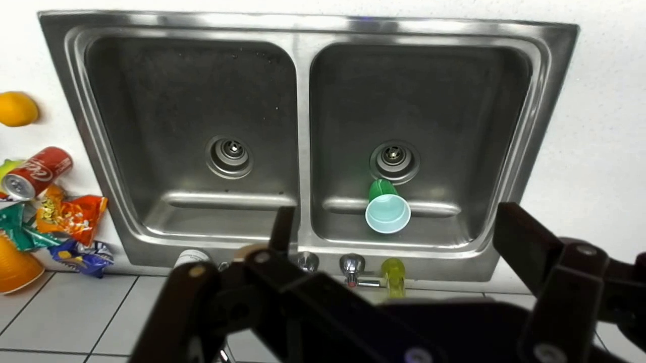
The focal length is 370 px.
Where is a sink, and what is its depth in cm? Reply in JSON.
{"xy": [303, 126], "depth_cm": 65.4}
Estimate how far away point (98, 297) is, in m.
0.83
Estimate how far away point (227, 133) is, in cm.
82.2
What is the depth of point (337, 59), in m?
0.71
